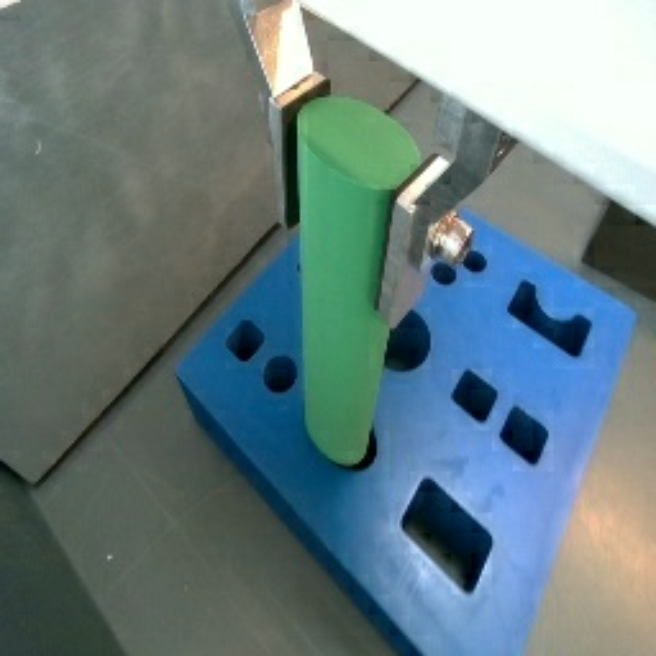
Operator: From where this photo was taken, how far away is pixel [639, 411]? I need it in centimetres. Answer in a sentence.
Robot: I'd say 29.7 cm.
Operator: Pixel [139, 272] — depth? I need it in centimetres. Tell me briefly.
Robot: Roughly 32.0 cm.
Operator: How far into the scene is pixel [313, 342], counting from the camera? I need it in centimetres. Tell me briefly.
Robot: 17.3 cm or so.
